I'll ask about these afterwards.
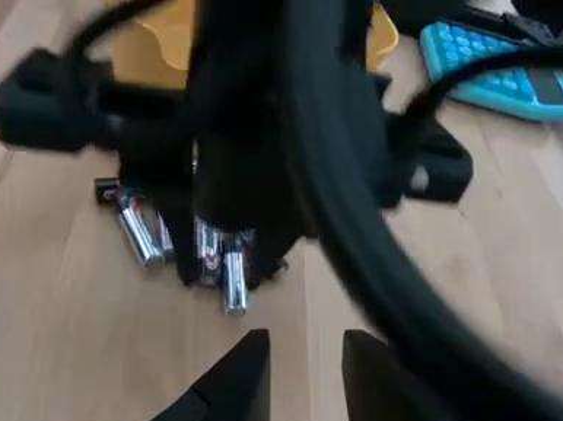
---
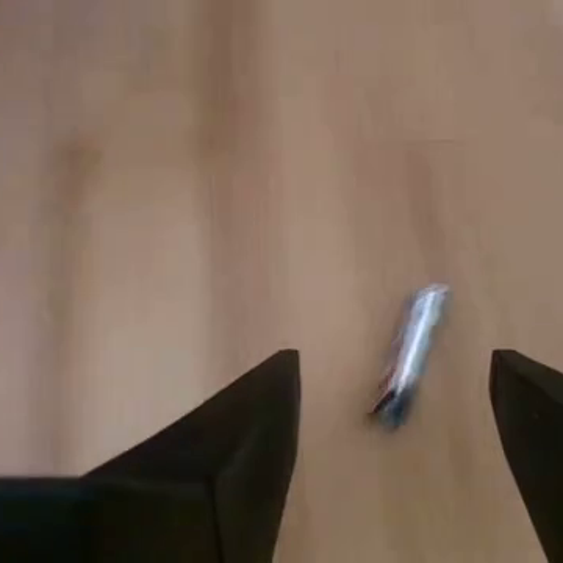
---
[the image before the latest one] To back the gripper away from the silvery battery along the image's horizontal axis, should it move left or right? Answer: right
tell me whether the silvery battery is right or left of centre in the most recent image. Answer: right
